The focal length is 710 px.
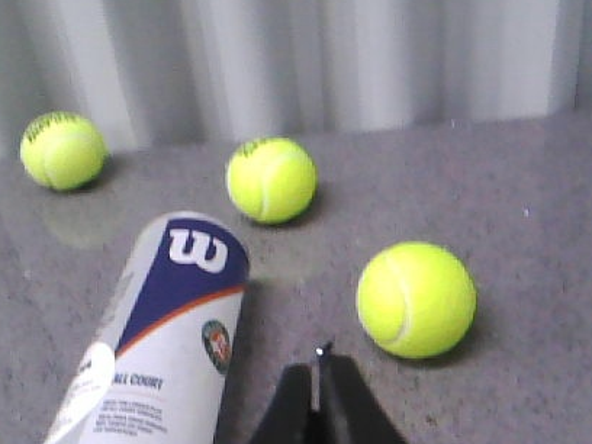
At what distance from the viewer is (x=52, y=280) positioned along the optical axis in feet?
1.716

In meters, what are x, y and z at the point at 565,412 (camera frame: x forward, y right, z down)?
(0.372, 0.140, 0.099)

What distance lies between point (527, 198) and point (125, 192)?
335mm

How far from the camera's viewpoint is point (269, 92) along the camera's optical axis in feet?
2.223

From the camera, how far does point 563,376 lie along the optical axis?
15.49 inches

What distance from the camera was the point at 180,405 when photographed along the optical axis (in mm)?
325

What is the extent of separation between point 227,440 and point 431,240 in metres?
0.215

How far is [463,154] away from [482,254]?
0.151 m

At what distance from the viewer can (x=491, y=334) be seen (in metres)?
0.426

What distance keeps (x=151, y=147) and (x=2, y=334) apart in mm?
273

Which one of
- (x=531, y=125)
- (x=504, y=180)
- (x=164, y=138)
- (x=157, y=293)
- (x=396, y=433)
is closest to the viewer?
(x=396, y=433)

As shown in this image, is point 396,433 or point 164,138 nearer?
point 396,433

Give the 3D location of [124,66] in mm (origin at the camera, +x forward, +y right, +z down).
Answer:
(649, -155, -141)

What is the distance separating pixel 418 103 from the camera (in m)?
0.689

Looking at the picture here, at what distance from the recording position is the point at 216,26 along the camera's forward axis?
651mm

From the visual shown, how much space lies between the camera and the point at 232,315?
0.401m

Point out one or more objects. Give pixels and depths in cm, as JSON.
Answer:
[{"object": "loose ball", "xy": [417, 301], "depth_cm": 38.0}]

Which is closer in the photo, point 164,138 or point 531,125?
point 531,125
